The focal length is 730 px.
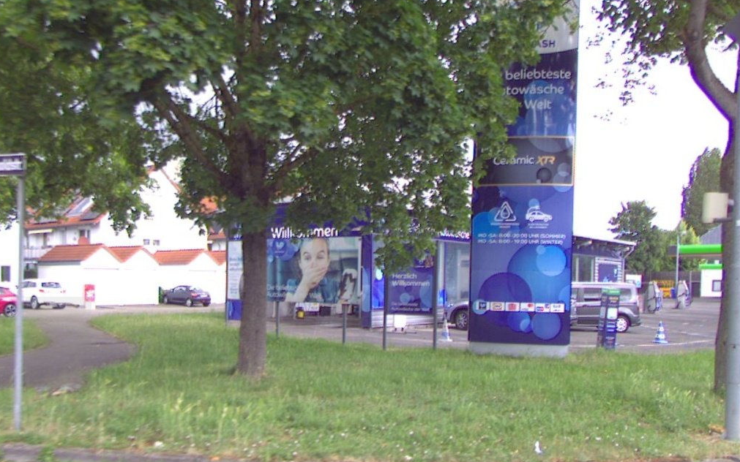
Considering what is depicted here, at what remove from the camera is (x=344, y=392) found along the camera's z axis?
8.99m

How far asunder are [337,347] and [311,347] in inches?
23.2

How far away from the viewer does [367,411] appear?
25.4 feet

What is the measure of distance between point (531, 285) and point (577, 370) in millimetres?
3324

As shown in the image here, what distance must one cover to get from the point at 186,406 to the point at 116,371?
12.4 feet

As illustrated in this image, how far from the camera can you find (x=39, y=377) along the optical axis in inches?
343

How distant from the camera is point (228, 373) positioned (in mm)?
9630

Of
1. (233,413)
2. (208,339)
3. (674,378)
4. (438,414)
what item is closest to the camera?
(233,413)

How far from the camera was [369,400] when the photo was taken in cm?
849

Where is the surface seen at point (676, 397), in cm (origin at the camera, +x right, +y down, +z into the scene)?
(372, 199, 943)

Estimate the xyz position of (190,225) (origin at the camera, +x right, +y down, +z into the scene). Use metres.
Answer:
(-2.34, -0.08, 9.35)

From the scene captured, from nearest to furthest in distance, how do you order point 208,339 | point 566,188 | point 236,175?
point 236,175 < point 208,339 < point 566,188

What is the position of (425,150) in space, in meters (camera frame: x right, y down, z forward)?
(0.56, -0.80, 7.93)

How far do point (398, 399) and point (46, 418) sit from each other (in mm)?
3967

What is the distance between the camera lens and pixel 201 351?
12153 millimetres

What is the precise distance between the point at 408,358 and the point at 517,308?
3.19 metres

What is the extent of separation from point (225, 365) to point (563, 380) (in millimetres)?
4949

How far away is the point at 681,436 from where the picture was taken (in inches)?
307

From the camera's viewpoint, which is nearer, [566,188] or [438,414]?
[438,414]

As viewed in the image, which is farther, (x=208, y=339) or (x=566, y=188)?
(x=566, y=188)

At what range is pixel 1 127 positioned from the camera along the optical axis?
28.0 feet

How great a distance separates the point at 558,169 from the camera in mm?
15972

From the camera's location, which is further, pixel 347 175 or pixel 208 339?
pixel 208 339
